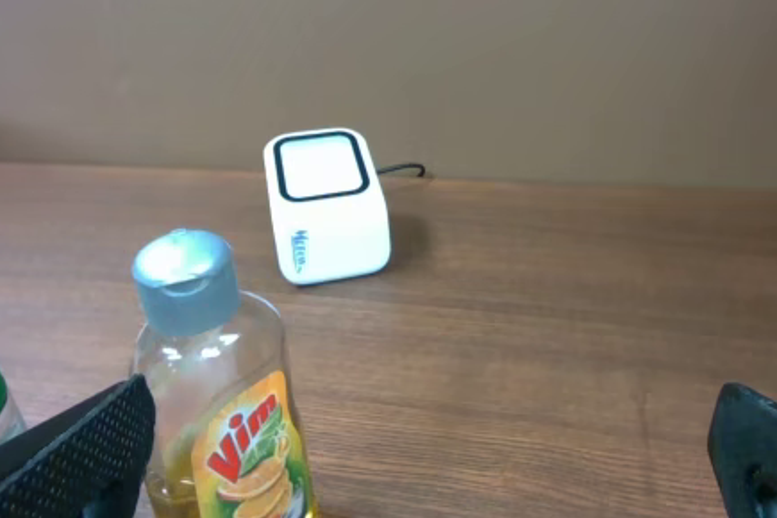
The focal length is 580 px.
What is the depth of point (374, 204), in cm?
45.9
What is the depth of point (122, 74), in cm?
65.0
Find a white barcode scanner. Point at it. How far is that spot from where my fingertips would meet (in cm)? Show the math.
Where the fingertips would meet: pixel (430, 411), depth ≈ 9.5 cm
White barcode scanner: pixel (324, 190), depth ≈ 46.4 cm
Forward = object depth − fingertip depth = 46.4 − 9.5 = 36.9 cm
Right of the fingertips ≈ -8.6 cm
Down from the fingertips ≈ -4.2 cm
Total distance = √(forward² + right² + down²) = √(36.9² + (-8.6)² + (-4.2)²) = 38.1 cm
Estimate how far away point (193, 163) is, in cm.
68.8
